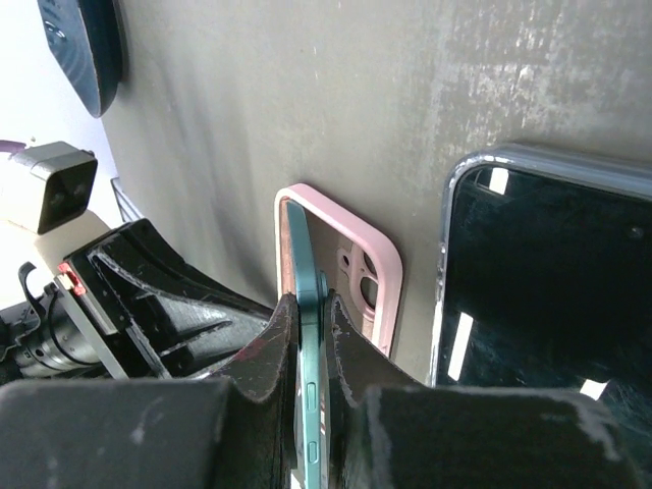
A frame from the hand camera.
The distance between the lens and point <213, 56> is 8.4 in.
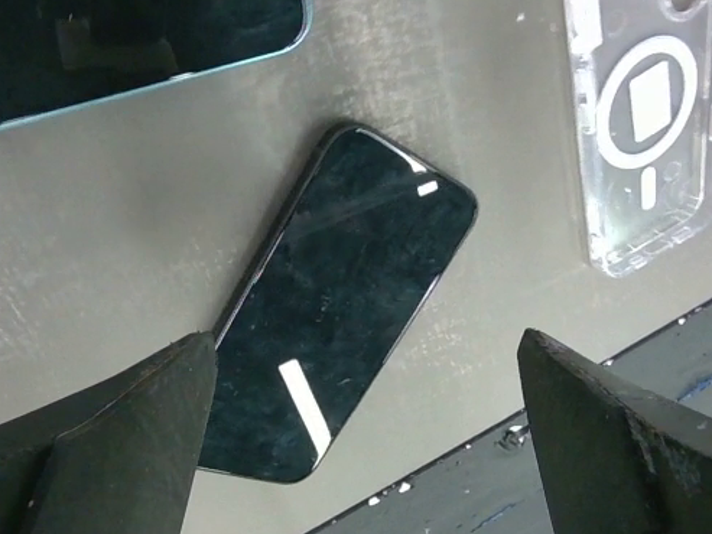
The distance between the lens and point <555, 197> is 9.6 in.
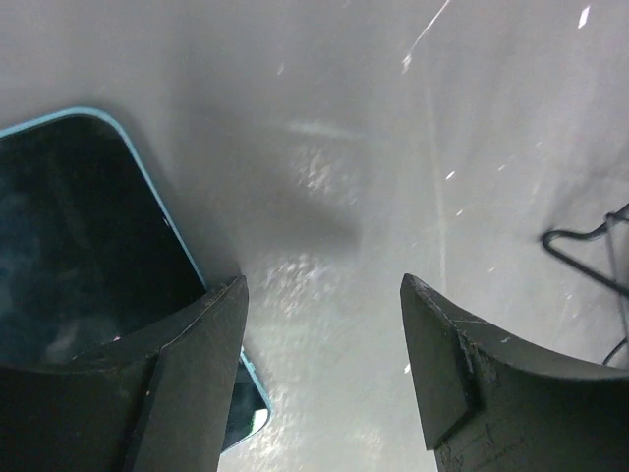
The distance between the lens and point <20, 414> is 1.7 in.
